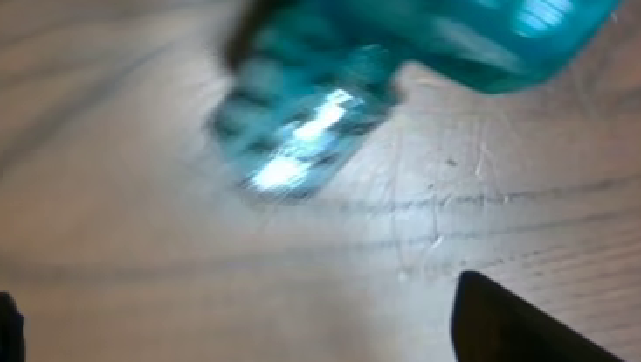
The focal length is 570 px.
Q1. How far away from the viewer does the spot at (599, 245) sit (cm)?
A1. 18.4 centimeters or so.

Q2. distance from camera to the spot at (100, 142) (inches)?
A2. Approximately 6.0 inches.

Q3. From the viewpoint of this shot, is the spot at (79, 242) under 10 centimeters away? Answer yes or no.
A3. No.

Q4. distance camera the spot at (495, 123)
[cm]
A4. Roughly 15.8 centimeters.

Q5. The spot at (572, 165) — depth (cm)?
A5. Estimated at 16.8 centimeters.

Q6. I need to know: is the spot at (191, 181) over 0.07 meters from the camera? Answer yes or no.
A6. Yes.

